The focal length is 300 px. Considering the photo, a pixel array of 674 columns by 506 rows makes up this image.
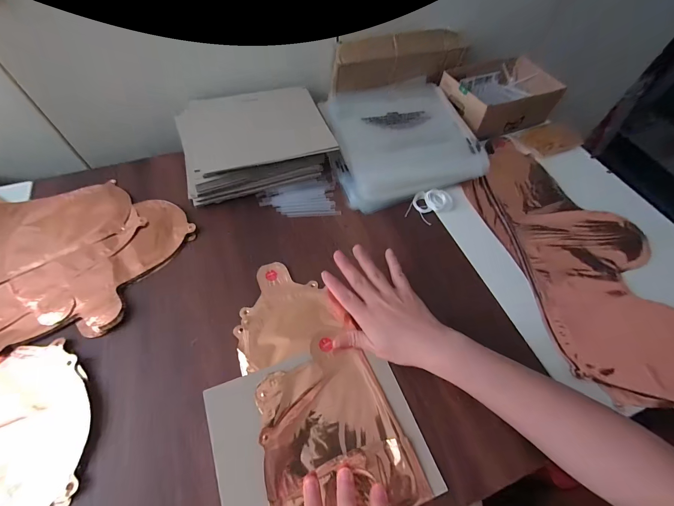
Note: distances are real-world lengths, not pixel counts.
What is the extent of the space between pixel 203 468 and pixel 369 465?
156 millimetres

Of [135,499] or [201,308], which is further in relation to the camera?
[201,308]

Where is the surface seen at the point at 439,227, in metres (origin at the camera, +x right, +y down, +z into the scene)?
(0.150, -0.037, 0.438)

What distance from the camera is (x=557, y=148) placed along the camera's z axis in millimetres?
519

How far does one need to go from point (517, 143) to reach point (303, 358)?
20.55 inches

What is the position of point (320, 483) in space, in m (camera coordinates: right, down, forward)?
(-0.015, 0.212, 0.276)

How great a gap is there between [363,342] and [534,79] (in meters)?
0.59

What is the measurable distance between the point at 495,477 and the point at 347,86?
560mm

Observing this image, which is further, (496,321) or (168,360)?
(496,321)

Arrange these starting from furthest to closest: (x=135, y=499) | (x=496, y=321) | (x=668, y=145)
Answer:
(x=668, y=145), (x=496, y=321), (x=135, y=499)

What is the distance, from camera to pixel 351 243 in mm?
420

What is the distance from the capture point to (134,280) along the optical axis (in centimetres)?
37.5

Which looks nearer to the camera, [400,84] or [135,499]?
[135,499]

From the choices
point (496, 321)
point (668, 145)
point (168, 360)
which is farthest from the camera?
point (668, 145)

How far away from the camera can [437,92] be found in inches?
21.37

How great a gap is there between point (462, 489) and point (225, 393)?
244mm

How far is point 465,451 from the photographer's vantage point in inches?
11.53

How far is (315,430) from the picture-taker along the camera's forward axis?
0.30 m

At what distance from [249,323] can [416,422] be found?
21.0 centimetres

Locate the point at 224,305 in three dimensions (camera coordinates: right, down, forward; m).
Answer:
(-0.135, 0.063, 0.360)

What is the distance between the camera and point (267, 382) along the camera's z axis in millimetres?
316

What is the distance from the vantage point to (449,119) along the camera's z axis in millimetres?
509

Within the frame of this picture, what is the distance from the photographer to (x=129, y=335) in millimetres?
339
